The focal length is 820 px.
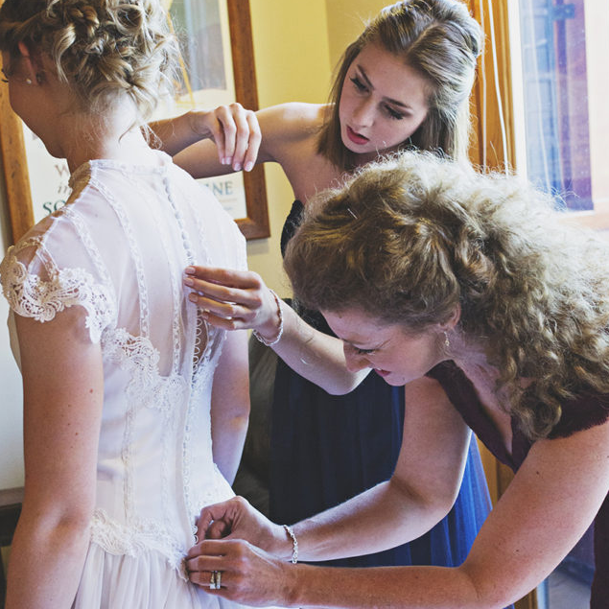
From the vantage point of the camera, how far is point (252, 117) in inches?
56.3

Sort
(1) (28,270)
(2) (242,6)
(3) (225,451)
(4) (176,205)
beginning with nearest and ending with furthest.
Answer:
(1) (28,270) → (4) (176,205) → (3) (225,451) → (2) (242,6)

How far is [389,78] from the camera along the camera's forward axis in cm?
156

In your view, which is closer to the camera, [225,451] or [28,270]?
[28,270]

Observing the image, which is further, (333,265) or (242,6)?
(242,6)

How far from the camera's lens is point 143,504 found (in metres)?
1.12

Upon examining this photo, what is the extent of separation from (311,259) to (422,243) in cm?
15

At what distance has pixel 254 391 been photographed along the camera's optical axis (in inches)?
110

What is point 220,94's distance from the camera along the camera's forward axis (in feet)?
10.1

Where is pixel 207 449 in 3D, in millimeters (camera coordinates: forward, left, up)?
(1240, 146, -218)

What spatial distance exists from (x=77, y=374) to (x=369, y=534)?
0.58 meters

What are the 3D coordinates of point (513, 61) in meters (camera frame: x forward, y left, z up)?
(2.11, -0.54, 0.63)

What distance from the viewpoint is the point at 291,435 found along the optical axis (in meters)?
1.76

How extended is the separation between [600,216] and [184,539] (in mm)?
1436

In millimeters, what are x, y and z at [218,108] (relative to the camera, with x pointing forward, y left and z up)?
(1446, 153, 346)

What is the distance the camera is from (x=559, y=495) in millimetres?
1008

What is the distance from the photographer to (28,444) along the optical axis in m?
0.97

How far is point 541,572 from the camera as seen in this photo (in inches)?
41.2

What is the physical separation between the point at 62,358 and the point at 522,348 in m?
0.55

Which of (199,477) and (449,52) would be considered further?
(449,52)

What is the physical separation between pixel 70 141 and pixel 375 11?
194cm

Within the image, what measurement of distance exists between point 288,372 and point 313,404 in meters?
0.09

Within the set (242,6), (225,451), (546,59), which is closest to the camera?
(225,451)
